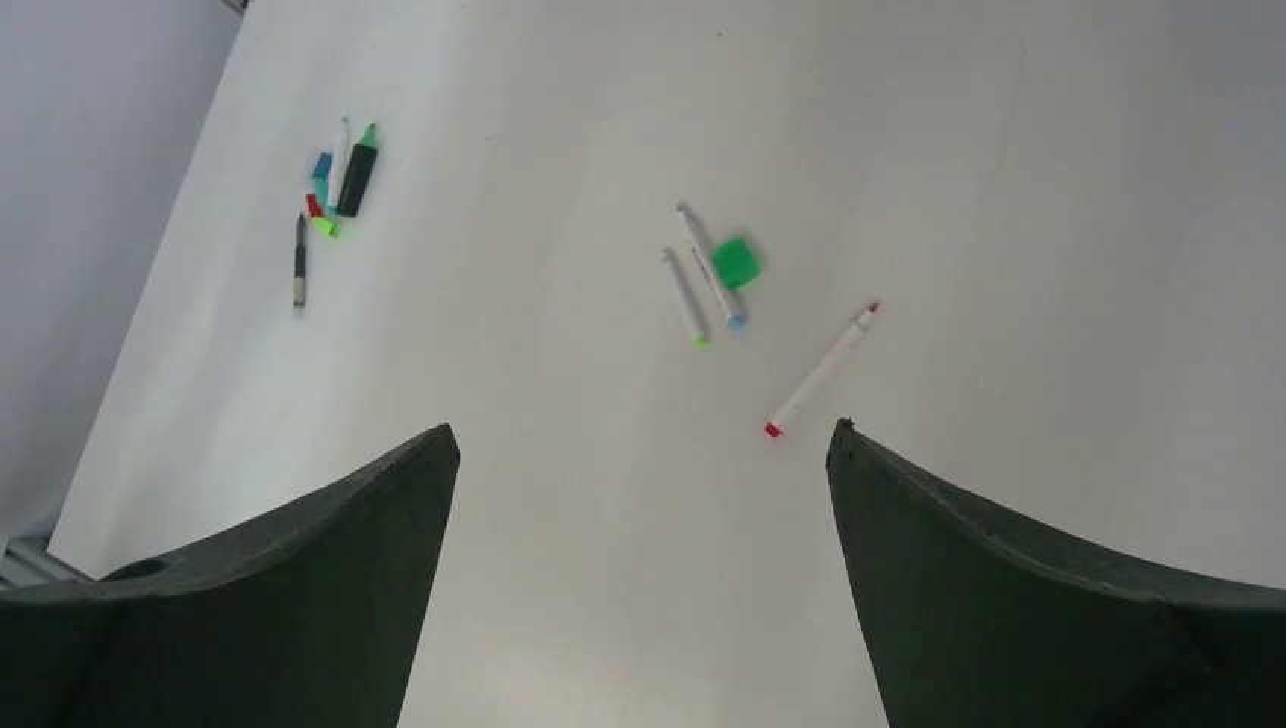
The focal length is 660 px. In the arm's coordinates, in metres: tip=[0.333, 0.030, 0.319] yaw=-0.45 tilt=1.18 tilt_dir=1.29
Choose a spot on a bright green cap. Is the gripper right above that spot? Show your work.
Bright green cap: at (734, 261)
Spot straight below the gripper: (827, 501)
Gap right in the picture ≈ -0.052 m
Gap up in the picture ≈ 0.170 m
Picture right, in the arm's axes = (cos(yaw), sin(yaw)) = (cos(-0.45), sin(-0.45)) = (0.900, -0.435)
Picture up, in the arm's axes = (-sin(yaw), cos(yaw)) = (0.435, 0.900)
Move = gap right × picture right + gap up × picture up = -0.052 × (0.900, -0.435) + 0.170 × (0.435, 0.900) = (0.027, 0.176) m
Target = tip + move = (0.333, 0.030) + (0.027, 0.176) = (0.360, 0.206) m
Distance to move = √(0.027² + 0.176²) = 0.178 m
Lined up (within 0.02 m)? 0.178 ≥ 0.02, so no
